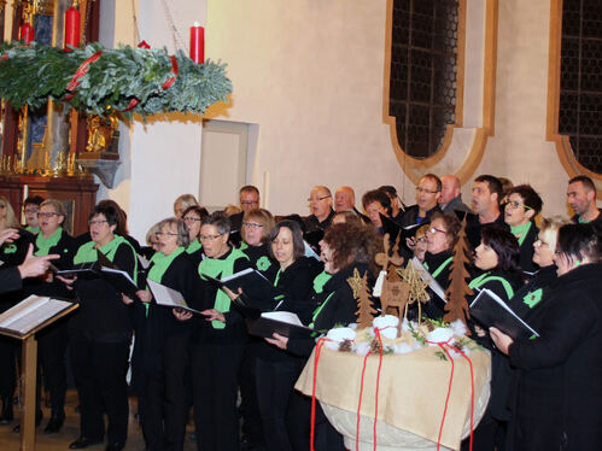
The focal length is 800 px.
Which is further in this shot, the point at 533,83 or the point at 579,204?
the point at 533,83

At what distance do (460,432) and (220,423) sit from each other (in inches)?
78.5

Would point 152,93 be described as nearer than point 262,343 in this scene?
Yes

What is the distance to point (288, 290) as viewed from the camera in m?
4.80

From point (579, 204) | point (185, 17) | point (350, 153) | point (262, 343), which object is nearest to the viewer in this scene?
point (262, 343)

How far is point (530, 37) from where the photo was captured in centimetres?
1168

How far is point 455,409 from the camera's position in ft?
10.9

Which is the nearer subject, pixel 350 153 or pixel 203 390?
pixel 203 390

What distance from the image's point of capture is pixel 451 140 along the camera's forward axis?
11442 mm

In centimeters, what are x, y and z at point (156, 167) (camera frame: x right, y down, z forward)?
(-134, -54, 742)

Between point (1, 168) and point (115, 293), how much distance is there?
368 cm

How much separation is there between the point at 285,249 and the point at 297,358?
66cm

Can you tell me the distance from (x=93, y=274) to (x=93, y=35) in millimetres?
3512

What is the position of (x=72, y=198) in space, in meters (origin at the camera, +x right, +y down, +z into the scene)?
(-2.17, -0.26, 7.64)

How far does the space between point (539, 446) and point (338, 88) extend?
7421 mm

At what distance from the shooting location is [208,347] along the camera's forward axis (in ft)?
16.0

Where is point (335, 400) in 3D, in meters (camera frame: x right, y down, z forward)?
(0.15, 0.76, 3.45)

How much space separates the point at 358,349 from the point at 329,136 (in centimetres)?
712

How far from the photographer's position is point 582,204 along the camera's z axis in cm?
567

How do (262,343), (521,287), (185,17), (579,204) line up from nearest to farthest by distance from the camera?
(521,287), (262,343), (579,204), (185,17)

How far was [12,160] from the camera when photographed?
27.4 feet

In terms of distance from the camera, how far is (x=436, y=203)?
22.7 ft

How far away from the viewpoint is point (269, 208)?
9885 mm
